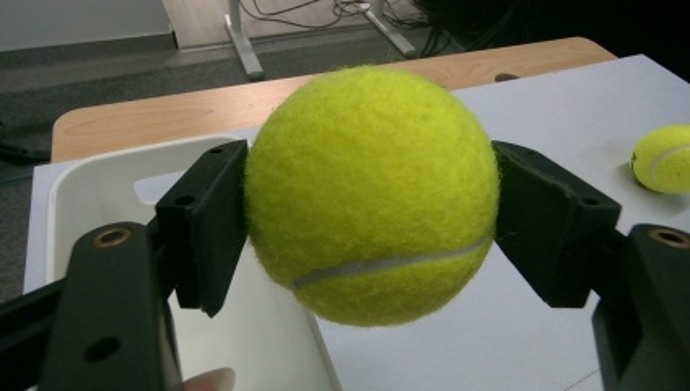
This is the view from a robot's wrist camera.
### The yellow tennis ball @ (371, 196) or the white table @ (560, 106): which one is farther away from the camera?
the white table

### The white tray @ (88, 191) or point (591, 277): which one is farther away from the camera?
the white tray @ (88, 191)

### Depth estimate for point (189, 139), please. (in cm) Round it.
20 cm

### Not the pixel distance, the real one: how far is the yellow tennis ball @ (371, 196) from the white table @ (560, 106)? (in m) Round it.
0.47 m

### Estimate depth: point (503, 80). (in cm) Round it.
51 cm

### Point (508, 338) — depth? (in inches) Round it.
10 in

